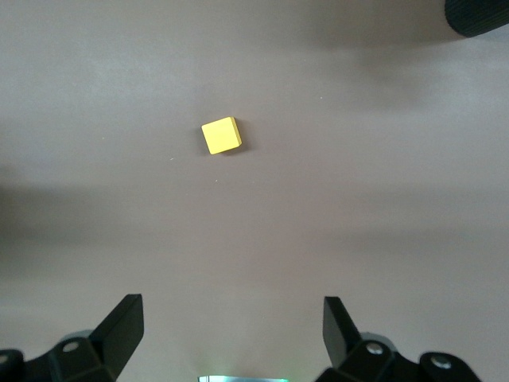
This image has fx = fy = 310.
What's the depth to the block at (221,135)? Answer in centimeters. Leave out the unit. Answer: 49.7
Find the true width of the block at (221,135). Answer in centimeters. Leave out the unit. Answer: 5.6
